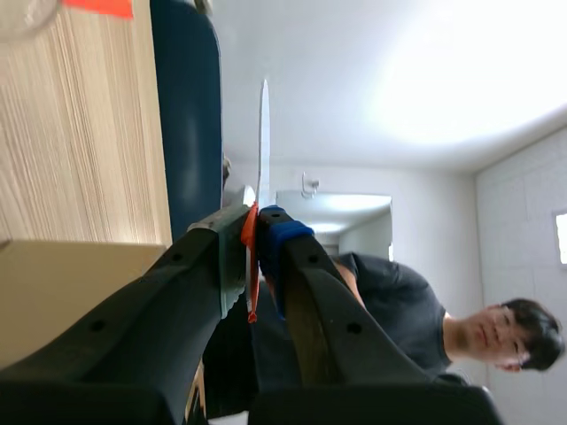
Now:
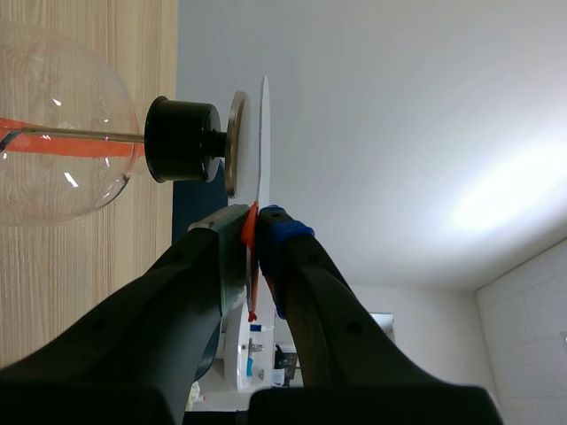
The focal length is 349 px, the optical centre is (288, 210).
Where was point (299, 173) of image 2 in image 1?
[298, 45]
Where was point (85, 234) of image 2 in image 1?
[47, 97]
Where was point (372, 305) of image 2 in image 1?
[371, 189]
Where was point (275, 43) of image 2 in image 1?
out of view
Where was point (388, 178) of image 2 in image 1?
[398, 51]
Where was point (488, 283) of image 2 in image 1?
[489, 167]
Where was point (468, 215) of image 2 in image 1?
[480, 94]
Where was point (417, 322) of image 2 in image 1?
[414, 204]
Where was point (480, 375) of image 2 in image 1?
[467, 254]
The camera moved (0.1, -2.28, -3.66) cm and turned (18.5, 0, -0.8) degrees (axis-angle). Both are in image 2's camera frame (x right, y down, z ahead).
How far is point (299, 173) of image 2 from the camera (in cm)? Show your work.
Same point in image 1: (298, 45)
Lens distortion: small
Corrected for the turn = (298, 45) rotated by (-18.5, 0, 0.8) degrees = (298, 168)
Disparity in y = 168 - 173 = -5 px, too small to triangulate
Depth ≈ 166.2 cm
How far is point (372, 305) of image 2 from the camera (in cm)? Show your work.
Same point in image 1: (371, 189)
Lens distortion: small
Corrected for the turn = (371, 189) rotated by (-18.5, 0, 0.8) degrees = (373, 305)
Disparity in x = 373 - 372 = 1 px, too small to triangulate
Depth ≈ 277.2 cm
